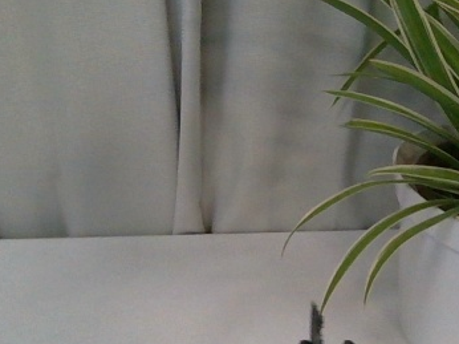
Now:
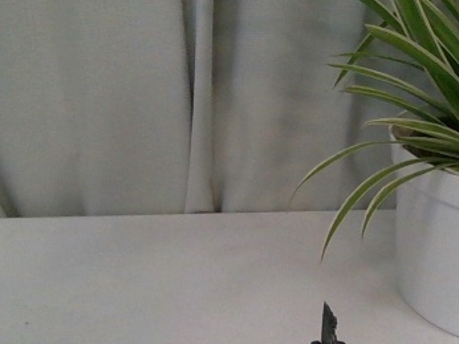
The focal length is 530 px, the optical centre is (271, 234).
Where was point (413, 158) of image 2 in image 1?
[422, 202]
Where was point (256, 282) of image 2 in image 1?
[248, 317]
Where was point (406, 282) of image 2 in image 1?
[409, 322]
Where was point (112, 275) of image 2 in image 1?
[93, 308]
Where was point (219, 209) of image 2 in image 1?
[210, 229]
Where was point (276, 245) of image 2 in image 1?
[269, 272]
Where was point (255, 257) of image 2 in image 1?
[247, 286]
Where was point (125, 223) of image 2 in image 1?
[108, 246]
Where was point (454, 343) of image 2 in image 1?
out of view
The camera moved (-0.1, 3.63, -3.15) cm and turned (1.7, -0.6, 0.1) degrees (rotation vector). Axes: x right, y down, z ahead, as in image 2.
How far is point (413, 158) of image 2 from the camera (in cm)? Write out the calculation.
In image 1: (422, 202)
Lens distortion: small
Corrected for the turn = (422, 202) rotated by (-1.7, 0.6, -0.1) degrees = (428, 217)
Disparity in y = 217 - 158 = 59 px
Pixels from centre = 217 - 234 = -17 px
Depth = (focal length * move down - pixels from centre * move ahead) / disparity = (530 * 3.63 - (-17) * (-3.15)) / 59 = (1923.9 - 53.55) / 59 = 1870.35 / 59 = 31.7 cm
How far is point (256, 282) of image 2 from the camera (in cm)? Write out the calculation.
In image 1: (248, 317)
Lens distortion: small
Corrected for the turn = (248, 317) rotated by (-1.7, 0.6, -0.1) degrees = (254, 333)
Disparity in y = 333 - 282 = 51 px
Pixels from centre = 333 - 234 = 99 px
Depth = (focal length * move down - pixels from centre * move ahead) / disparity = (530 * 3.63 - 99 * (-3.15)) / 51 = (1923.9 - (-311.85)) / 51 = 2235.75 / 51 = 43.8 cm
